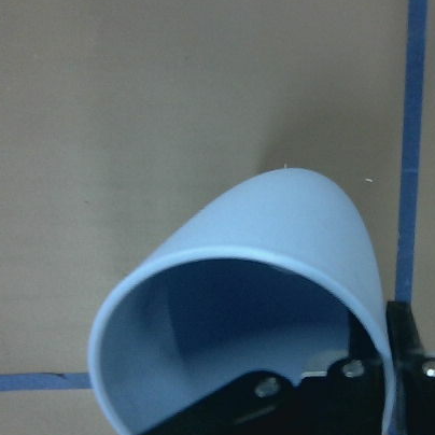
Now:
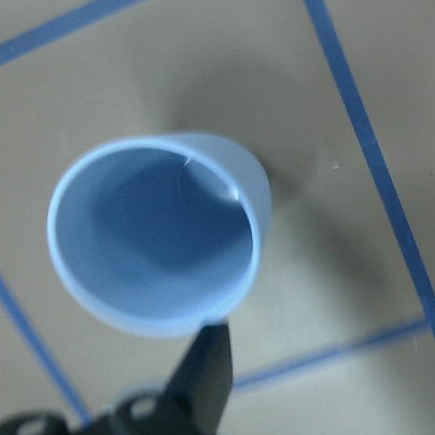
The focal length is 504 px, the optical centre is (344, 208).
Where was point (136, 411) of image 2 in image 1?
on the gripper
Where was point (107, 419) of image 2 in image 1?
on the gripper
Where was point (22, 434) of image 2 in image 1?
on the gripper
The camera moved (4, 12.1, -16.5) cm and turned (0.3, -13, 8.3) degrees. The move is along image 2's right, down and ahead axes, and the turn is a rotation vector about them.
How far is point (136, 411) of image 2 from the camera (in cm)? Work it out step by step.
In image 1: it moves with the camera, so can't triangulate
Depth by eye ≈ 9.7 cm
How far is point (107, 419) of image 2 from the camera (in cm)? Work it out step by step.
In image 1: it moves with the camera, so can't triangulate
Depth by eye ≈ 10.2 cm
